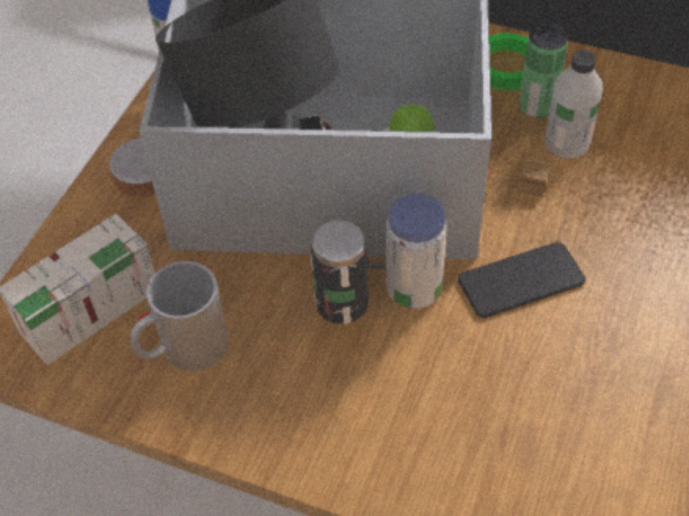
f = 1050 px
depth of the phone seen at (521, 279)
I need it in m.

1.32m.

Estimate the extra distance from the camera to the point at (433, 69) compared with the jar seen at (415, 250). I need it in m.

0.28m.

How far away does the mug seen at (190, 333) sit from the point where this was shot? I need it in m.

1.20m.

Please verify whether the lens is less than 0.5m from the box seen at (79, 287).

No.

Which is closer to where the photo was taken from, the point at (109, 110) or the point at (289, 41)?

The point at (289, 41).

